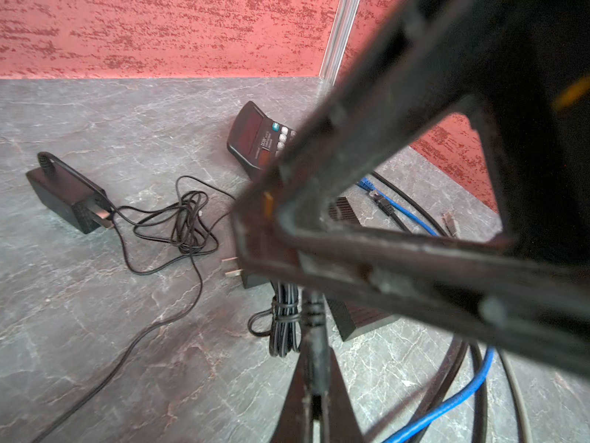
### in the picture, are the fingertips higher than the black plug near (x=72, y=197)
nope

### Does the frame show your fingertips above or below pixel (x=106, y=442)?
above

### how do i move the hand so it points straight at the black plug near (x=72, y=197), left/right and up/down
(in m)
left 0.187 m; up 0.015 m

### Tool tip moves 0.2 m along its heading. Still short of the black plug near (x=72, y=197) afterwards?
nope

